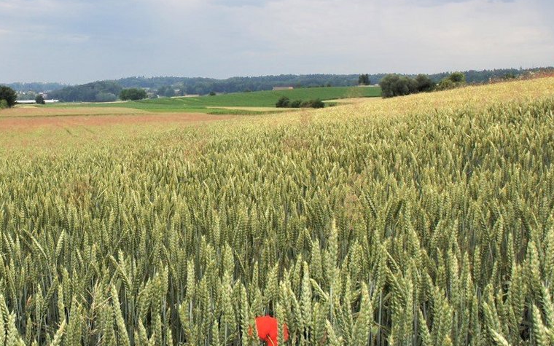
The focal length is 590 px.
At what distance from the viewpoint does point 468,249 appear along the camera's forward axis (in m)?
2.75

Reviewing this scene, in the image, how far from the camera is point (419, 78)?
69154 mm

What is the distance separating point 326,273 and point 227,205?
148cm

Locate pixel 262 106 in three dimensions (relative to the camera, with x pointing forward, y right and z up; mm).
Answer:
(75912, -1981, 8617)

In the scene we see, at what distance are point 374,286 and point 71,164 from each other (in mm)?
6246

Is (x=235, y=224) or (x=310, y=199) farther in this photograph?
(x=310, y=199)

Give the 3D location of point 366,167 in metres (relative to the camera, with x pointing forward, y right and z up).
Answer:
(4.78, 0.71, 0.05)

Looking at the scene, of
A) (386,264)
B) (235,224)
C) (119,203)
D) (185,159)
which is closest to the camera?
(386,264)

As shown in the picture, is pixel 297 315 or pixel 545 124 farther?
pixel 545 124

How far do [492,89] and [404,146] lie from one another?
2182 centimetres

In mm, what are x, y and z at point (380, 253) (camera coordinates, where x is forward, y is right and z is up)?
(2030, 350, -273)

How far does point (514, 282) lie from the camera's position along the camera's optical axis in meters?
1.69

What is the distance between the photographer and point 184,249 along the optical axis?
2.50 m

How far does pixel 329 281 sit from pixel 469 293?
43 centimetres

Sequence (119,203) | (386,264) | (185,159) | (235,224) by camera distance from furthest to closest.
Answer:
(185,159)
(119,203)
(235,224)
(386,264)

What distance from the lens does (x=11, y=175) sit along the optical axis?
21.1 feet

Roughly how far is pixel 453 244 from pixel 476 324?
2.13 feet

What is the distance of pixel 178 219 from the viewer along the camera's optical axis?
9.18 feet

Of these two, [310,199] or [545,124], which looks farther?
[545,124]

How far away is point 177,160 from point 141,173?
38.0 inches

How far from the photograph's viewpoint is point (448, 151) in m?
4.82

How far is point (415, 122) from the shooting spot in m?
9.43

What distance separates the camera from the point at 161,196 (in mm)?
3687
